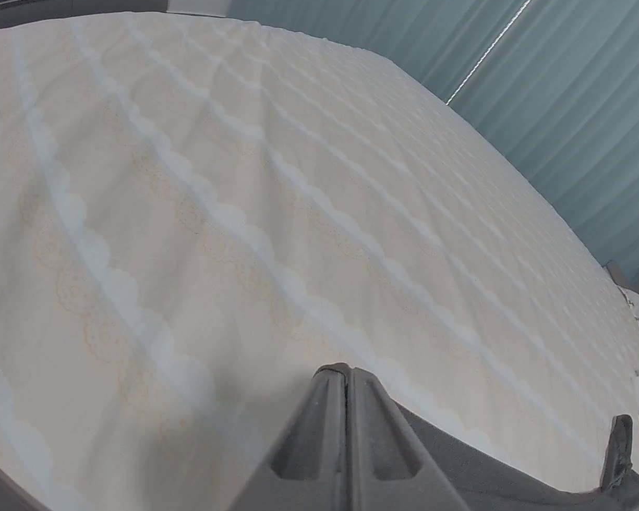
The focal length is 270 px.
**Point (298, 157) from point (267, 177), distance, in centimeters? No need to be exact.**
5

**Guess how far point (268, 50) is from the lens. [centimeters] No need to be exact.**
39

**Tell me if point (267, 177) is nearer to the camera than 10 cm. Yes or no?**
no

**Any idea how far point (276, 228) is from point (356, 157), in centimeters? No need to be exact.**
16

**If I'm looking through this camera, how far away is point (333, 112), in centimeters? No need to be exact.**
34

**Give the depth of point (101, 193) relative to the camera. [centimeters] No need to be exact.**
14

